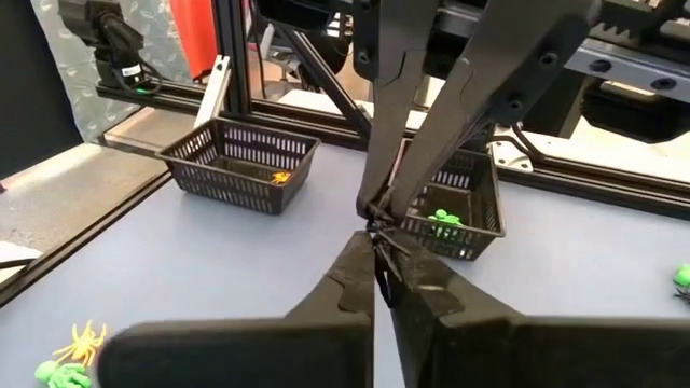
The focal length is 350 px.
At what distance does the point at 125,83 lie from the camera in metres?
0.594

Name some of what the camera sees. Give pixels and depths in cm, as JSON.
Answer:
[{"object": "tiny black spider", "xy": [380, 233], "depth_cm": 10.3}]

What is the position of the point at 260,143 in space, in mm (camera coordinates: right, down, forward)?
(-107, -63, 447)

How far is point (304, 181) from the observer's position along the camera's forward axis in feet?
1.470

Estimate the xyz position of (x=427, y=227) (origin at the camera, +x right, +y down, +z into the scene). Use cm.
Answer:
(7.9, 3.2, 33.1)

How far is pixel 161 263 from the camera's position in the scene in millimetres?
324

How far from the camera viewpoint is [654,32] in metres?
0.112

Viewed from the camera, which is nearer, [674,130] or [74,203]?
[674,130]

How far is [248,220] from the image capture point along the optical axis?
382 mm

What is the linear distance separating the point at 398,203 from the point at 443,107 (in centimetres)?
3.2

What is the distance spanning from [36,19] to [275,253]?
2.048m

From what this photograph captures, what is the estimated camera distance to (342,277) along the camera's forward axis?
0.242 ft

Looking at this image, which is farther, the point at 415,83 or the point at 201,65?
the point at 201,65

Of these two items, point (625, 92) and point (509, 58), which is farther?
point (625, 92)

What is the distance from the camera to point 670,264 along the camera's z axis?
37.0 centimetres

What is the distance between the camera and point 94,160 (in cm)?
183.3

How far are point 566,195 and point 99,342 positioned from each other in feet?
1.742

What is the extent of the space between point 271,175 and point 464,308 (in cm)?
40.0
